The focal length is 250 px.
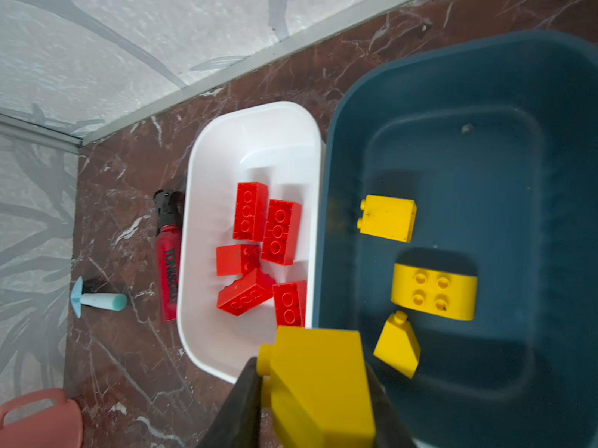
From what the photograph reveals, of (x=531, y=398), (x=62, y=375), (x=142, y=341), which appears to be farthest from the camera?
(x=62, y=375)

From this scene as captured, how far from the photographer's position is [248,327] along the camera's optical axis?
303 millimetres

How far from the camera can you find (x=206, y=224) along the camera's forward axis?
29.9 centimetres

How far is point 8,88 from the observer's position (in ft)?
1.455

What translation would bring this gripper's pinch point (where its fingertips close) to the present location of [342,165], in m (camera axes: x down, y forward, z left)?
(-0.098, 0.123, -0.037)

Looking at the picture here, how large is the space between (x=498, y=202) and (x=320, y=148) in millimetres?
147

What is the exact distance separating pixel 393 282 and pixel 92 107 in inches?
24.53

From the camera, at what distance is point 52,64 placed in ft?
1.295

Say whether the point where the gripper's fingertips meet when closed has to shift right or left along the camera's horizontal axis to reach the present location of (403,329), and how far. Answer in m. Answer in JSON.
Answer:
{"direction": "right", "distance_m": 0.081}

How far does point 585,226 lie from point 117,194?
0.617 m

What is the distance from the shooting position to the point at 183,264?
0.279 metres

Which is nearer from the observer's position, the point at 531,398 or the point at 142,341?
the point at 531,398

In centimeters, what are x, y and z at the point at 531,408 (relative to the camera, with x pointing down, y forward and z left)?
(11.4, 16.3, -15.4)

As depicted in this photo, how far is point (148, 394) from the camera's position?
39.8 centimetres

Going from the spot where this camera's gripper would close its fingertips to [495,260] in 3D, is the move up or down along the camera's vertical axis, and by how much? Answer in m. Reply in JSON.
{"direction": "up", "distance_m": 0.024}

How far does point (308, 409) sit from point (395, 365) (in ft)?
0.520

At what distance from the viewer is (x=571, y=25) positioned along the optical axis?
0.612ft

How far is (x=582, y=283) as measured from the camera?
140 mm

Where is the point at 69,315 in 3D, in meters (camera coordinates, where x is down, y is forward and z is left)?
(0.182, 0.545, 0.487)

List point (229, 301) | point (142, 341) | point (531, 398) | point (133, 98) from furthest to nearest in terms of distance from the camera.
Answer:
point (133, 98) → point (142, 341) → point (229, 301) → point (531, 398)

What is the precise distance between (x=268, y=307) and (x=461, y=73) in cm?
27.0

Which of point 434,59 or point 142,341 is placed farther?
point 142,341

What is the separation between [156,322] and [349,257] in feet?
1.106

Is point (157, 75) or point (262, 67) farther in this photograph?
point (157, 75)

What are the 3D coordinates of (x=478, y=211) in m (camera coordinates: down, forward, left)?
(-0.009, 0.203, -0.147)

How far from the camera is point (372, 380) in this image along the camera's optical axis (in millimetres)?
77

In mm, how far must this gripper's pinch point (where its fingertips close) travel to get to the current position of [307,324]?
108
